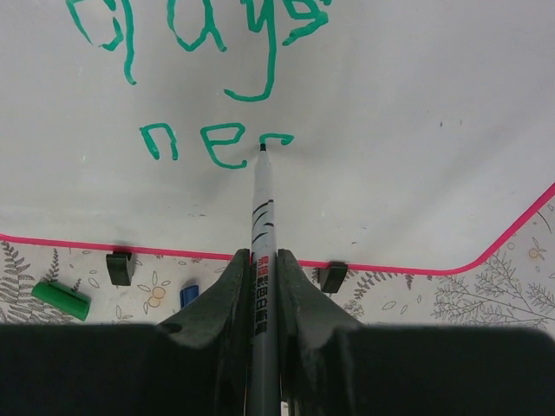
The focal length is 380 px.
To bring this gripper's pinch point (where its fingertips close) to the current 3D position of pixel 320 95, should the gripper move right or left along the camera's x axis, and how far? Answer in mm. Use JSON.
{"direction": "right", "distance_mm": 24}

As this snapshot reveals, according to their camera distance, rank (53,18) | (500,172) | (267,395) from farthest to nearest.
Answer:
1. (500,172)
2. (53,18)
3. (267,395)

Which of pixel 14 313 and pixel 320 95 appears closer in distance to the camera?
pixel 320 95

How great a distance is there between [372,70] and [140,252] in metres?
0.194

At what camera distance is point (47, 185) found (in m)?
0.208

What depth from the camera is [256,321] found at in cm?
10.6

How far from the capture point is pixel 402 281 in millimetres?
309

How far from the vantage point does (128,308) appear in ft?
0.915

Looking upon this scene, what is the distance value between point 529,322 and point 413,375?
371 mm

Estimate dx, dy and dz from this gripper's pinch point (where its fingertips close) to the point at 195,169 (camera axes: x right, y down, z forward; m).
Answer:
(-0.039, -0.041, 0.051)

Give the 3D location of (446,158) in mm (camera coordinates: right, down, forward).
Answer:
(86, -25, 194)

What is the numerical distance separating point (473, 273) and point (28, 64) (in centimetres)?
33.6

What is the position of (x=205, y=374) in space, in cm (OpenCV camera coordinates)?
(-0.9, 2.1, 4.7)

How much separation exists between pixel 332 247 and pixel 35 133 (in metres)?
0.185

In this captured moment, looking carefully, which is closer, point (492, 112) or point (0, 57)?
point (0, 57)

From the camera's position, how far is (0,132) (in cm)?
18.0

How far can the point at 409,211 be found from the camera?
226mm

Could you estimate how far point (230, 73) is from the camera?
0.158 meters

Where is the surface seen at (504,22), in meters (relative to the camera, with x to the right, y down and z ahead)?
(0.085, -0.070, 0.143)

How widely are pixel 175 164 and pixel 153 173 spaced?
1.6 centimetres

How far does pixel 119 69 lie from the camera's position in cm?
15.6

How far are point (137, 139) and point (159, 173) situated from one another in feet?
0.081

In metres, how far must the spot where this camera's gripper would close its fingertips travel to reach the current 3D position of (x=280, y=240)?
0.100

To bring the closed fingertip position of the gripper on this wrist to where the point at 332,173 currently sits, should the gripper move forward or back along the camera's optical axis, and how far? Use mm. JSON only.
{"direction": "forward", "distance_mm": 54}

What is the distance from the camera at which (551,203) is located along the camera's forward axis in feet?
1.067

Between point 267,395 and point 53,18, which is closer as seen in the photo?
point 267,395

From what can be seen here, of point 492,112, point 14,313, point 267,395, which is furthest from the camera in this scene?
point 14,313
